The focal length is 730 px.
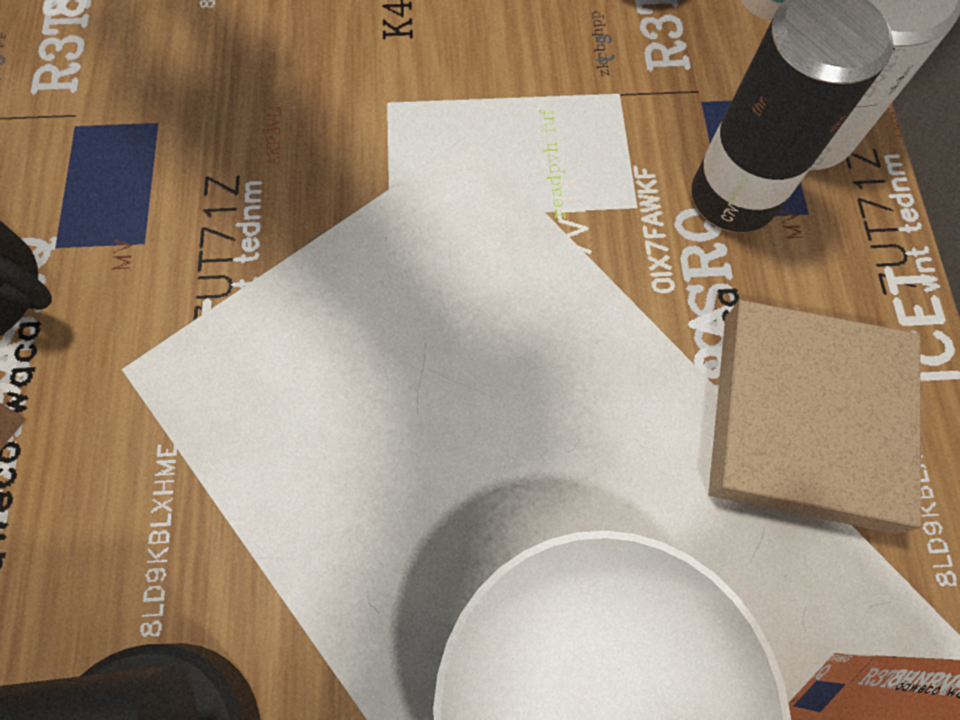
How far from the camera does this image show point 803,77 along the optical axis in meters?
0.318

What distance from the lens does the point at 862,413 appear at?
37.0cm

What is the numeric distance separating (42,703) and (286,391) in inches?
7.38

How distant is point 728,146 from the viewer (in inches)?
15.06

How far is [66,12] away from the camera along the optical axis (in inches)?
19.18

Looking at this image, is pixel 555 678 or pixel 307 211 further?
pixel 307 211

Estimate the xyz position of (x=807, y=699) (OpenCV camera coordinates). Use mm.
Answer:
(148, 154, 332)

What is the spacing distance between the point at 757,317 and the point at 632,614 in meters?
0.166

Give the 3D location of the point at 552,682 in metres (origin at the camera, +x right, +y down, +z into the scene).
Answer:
(0.034, 0.151, 0.344)

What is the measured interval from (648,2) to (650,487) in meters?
0.331

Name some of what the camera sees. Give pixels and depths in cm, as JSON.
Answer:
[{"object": "can", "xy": [789, 108], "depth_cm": 33.5}]

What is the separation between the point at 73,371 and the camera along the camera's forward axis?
0.400m

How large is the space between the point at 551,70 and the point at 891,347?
0.265 meters

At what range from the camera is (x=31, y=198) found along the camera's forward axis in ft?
1.435

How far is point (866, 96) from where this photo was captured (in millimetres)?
386

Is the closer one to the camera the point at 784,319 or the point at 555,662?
the point at 555,662

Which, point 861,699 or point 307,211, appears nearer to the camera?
point 861,699

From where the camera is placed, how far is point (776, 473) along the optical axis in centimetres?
35.9
